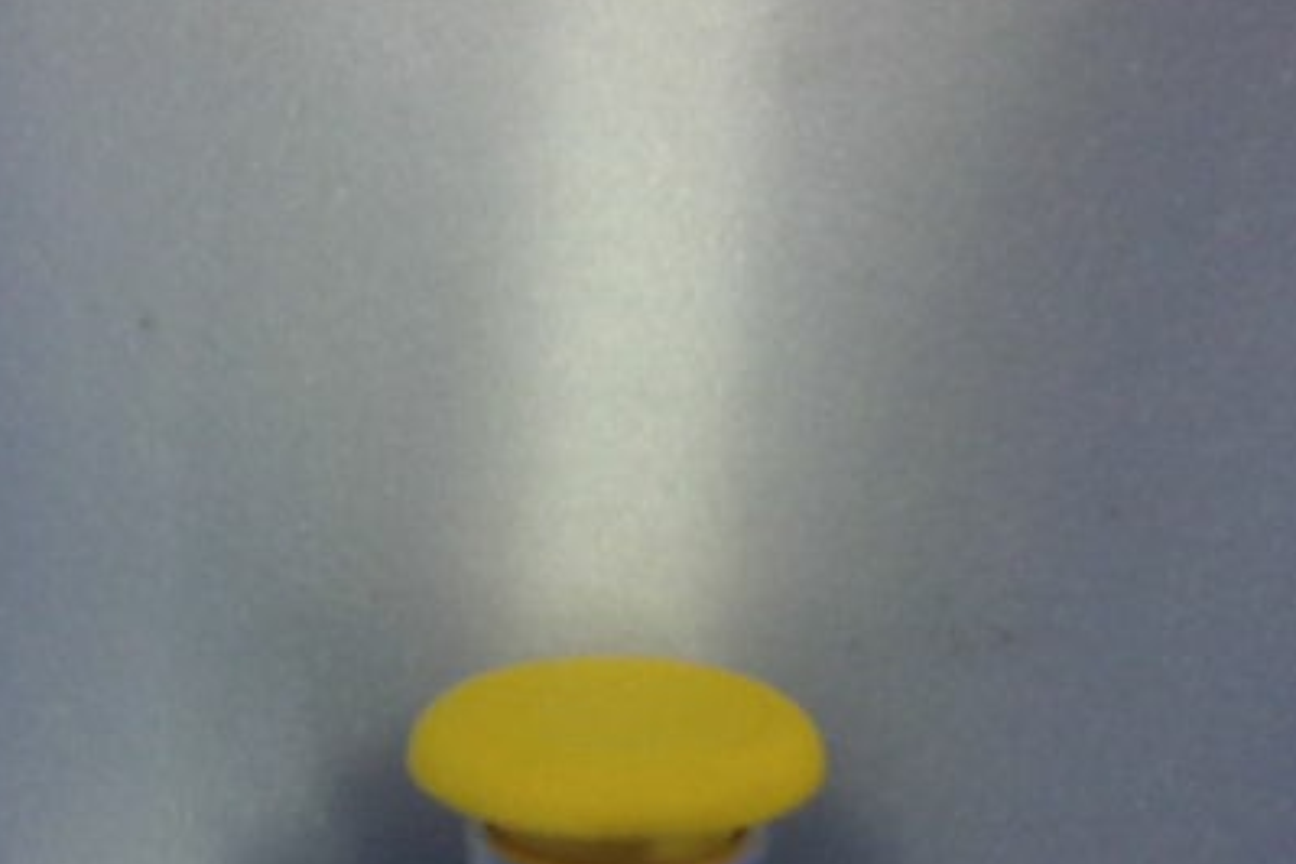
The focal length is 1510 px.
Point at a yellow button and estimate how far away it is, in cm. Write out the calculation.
Location: (557, 748)
Opposite edges: (410, 753), (823, 753)
Size in the image = 823 − 410 = 413 px
Actual size ≈ 4.1 cm
Depth = focal length × actual size ÷ size in the image = 1510 × 4.1 ÷ 413 = 15.0 cm
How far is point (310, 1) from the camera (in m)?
0.151
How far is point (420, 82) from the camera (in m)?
0.153
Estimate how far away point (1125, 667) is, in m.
0.166
